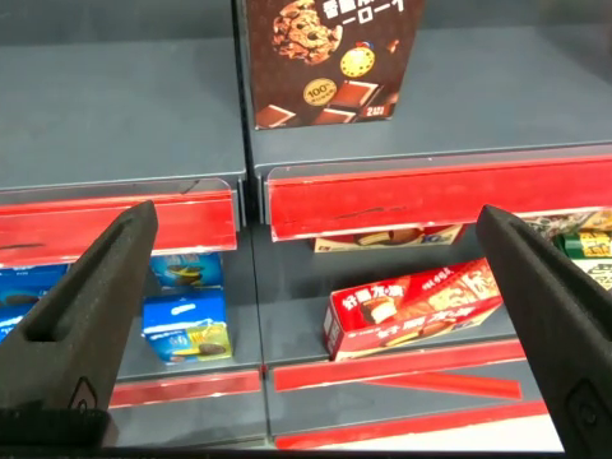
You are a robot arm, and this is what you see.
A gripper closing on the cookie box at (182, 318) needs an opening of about 10.0 centimeters.
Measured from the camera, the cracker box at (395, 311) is 55.1 centimeters away.
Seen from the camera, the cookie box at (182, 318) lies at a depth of 51.5 centimeters.
